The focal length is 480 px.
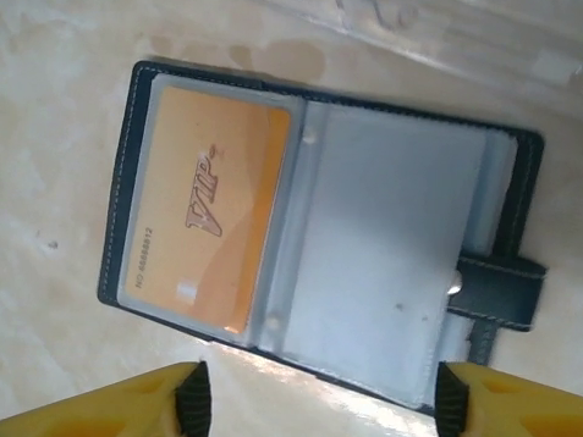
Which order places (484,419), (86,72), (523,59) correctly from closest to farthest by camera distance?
(484,419) < (523,59) < (86,72)

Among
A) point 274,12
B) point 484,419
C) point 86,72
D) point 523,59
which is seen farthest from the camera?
point 86,72

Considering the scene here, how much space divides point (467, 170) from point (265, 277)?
0.081 m

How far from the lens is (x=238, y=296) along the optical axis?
18.3 cm

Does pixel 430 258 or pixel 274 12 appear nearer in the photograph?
pixel 430 258

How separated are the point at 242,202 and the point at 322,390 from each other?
0.078 m

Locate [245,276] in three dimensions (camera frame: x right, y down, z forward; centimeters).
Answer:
(-1.7, 2.2, 18.1)

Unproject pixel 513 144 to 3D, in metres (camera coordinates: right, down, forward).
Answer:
(0.072, -0.024, 0.150)

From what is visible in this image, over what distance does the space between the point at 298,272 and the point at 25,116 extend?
0.488 ft

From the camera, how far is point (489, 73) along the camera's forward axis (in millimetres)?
158

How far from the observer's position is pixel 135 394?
7.8cm

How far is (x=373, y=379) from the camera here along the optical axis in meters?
0.166

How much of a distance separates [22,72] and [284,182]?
140 mm

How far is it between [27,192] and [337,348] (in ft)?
0.520

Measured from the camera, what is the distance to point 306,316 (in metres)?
0.174

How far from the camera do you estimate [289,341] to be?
0.581 feet

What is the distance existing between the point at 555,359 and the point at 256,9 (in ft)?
0.548

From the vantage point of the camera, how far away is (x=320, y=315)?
0.172m

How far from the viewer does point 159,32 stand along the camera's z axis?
0.651 feet

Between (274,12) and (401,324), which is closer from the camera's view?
(401,324)

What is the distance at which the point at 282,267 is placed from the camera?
0.578ft

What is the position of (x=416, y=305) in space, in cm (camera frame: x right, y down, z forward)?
(4.2, 2.9, 15.9)
